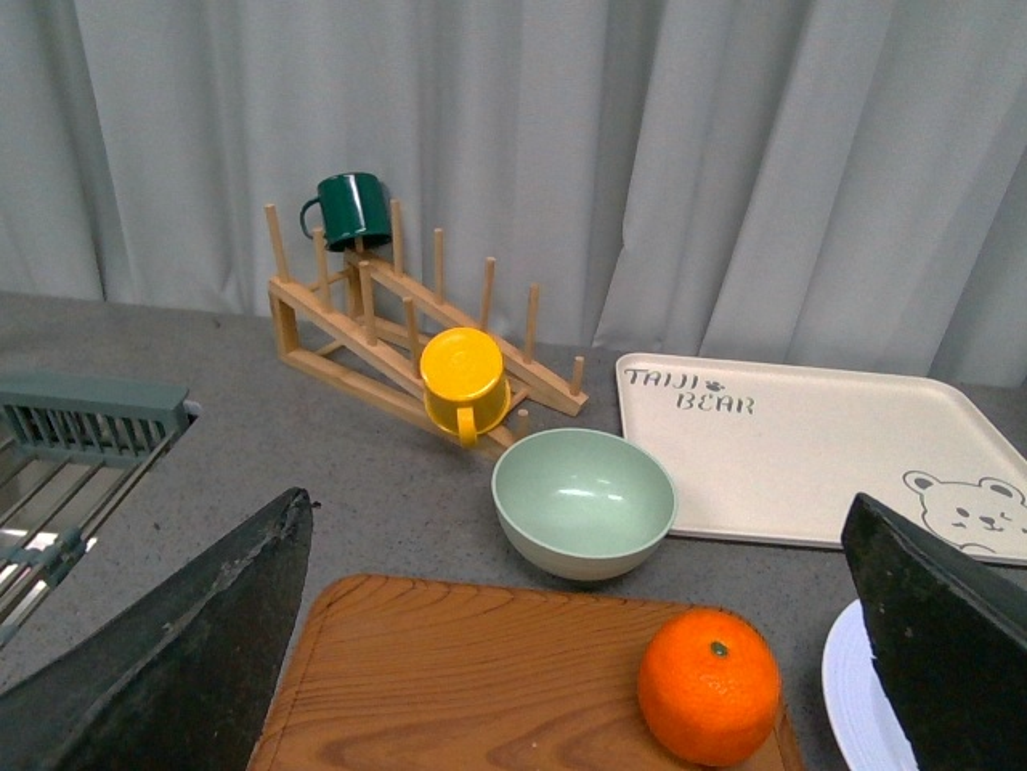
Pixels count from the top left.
How long is the yellow mug at [461, 360]? In centimetres, please. Use a full sentence.

Physically, the yellow mug at [461, 360] is about 9.5 centimeters in length.

Ignore everything else; how wide is the yellow mug at [461, 360]? In centimetres, please. Use a full sentence.

To fit around the yellow mug at [461, 360], the fingers should spread 6.5 centimeters.

Can you tell me which is farther away, the orange or the yellow mug at [461, 360]? Use a full sentence.

Of the orange and the yellow mug at [461, 360], the more distant from the viewpoint is the yellow mug.

In this picture, how far from the camera is the green mug at [355, 209]? In centimetres, please. Use a full sentence.

The green mug at [355, 209] lies at roughly 67.3 centimeters from the camera.

Which is the more distant of the wooden board at [411, 673] and the metal dish rack at [81, 437]? Use a full sentence.

Of the wooden board at [411, 673] and the metal dish rack at [81, 437], the more remote from the camera is the metal dish rack.

In three-dimensional space, how far apart are the wooden drying rack at [291, 304] and the wooden board at [411, 673]? In centimetres, please. Use a full sentence.

Going straight from the wooden drying rack at [291, 304] to the wooden board at [411, 673] covers 39.1 centimeters.

